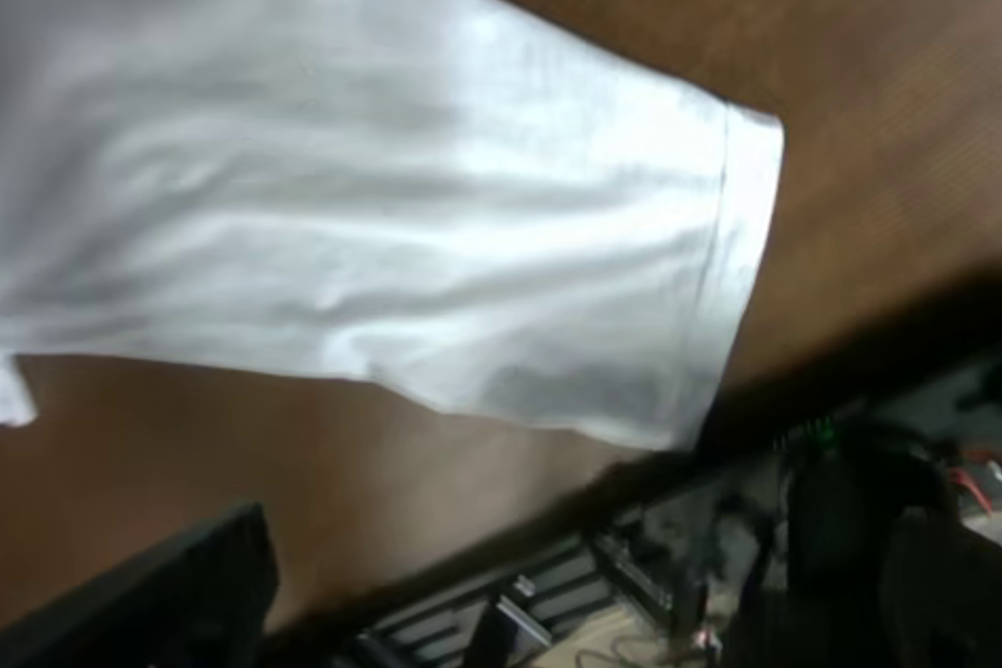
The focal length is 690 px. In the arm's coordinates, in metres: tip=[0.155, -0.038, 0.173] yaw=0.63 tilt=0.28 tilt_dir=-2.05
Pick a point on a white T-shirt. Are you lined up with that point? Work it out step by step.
White T-shirt: at (282, 165)
Spot straight below the gripper: (708, 123)
Gap right in the picture ≈ -0.187 m
Gap up in the picture ≈ -0.034 m
Picture right, in the arm's axes = (cos(yaw), sin(yaw)) = (cos(0.63), sin(0.63)) = (0.808, 0.589)
Picture up, in the arm's axes = (-sin(yaw), cos(yaw)) = (-0.589, 0.808)
Move = gap right × picture right + gap up × picture up = -0.187 × (0.808, 0.589) + (-0.034) × (-0.589, 0.808) = (-0.131, -0.138) m
Target = tip + move = (0.155, -0.038) + (-0.131, -0.138) = (0.024, -0.176) m
Distance to move = √((-0.131)² + (-0.138)²) = 0.190 m
Lined up (within 0.02 m)? 0.190 ≥ 0.02, so no
